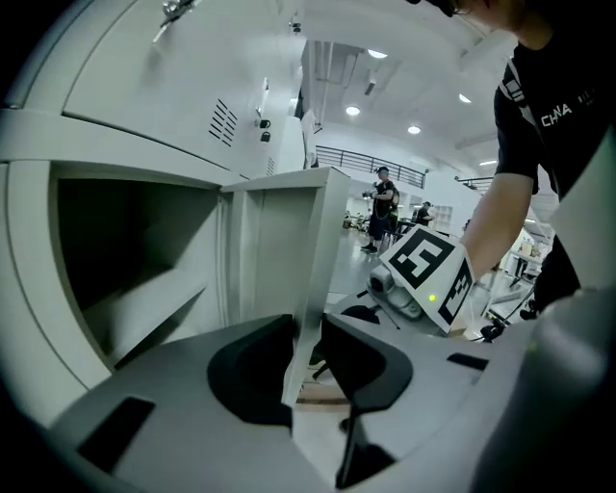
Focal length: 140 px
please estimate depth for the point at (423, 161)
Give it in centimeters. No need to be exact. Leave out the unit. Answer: 466
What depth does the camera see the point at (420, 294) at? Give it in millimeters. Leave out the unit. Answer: 98
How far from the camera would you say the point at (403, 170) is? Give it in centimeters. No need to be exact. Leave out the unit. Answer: 531
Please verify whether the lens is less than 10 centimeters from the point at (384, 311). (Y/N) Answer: N
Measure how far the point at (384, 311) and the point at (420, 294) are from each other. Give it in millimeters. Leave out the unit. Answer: 45
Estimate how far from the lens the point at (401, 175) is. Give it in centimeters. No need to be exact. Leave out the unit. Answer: 538
